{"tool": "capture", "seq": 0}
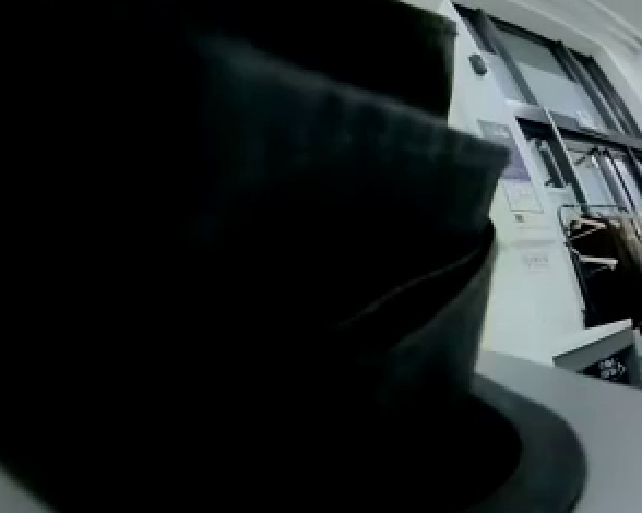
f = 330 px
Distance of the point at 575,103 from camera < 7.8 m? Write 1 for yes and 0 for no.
1
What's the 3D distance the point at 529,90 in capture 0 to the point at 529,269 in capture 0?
My estimate is 2.26 m.
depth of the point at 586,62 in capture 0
Depth: 3.78 m.
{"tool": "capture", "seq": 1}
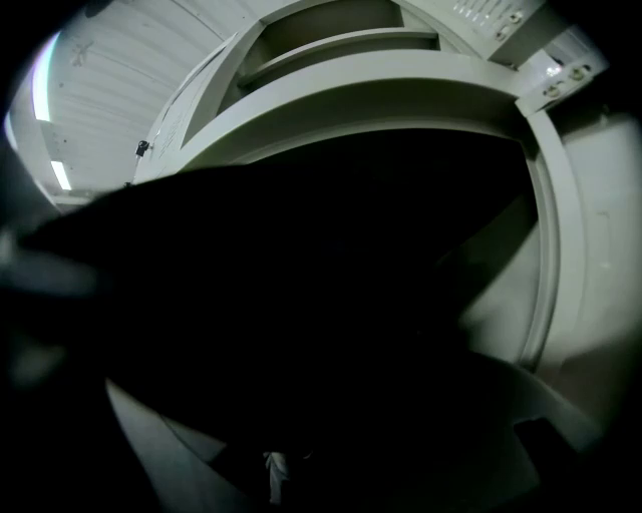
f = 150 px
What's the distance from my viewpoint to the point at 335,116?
Depth: 0.06 m.
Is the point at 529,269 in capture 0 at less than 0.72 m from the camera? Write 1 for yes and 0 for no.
0
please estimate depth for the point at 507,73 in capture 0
Estimated at 2.95 m.
